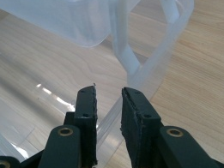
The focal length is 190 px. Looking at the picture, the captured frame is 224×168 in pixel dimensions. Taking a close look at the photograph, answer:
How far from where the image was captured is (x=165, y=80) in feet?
0.775

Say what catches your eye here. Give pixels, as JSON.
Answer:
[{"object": "clear box", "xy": [74, 14]}]

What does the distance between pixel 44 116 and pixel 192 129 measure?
0.167 metres

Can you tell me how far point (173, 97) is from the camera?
0.223 meters

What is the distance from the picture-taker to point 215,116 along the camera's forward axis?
208mm

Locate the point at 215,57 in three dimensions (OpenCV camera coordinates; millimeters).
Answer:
(128, -33, 250)

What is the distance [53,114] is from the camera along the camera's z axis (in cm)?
22.0

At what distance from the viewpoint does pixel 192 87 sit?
229mm

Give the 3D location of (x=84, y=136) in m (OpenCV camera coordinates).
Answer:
(-0.012, 0.022, 0.077)

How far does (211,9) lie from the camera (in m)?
0.298

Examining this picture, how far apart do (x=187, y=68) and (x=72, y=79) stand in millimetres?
147

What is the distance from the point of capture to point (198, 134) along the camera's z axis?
19.8 centimetres

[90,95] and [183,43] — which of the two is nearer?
[90,95]

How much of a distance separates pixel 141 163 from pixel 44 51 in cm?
24.5

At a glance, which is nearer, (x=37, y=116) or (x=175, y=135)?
(x=175, y=135)

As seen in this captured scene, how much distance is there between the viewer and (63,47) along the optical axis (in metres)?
0.281

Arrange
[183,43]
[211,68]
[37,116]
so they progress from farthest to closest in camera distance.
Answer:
[183,43] → [211,68] → [37,116]

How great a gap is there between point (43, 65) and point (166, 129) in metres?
0.229
